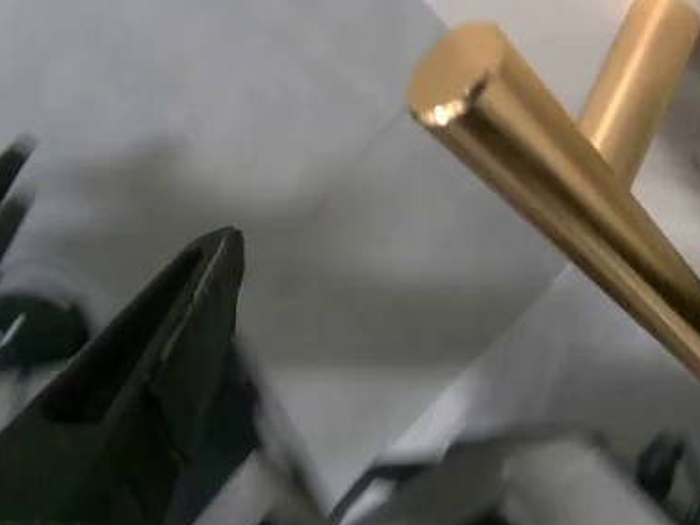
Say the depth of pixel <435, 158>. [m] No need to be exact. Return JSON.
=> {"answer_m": 0.66}
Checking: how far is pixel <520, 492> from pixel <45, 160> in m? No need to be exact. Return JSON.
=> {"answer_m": 0.60}
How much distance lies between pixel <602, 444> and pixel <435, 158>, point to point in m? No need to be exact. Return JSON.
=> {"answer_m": 0.38}
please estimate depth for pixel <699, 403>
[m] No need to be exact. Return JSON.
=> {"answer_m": 0.67}
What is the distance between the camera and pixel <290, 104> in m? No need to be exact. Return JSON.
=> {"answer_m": 0.57}
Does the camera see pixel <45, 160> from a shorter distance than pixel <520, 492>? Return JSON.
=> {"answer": true}
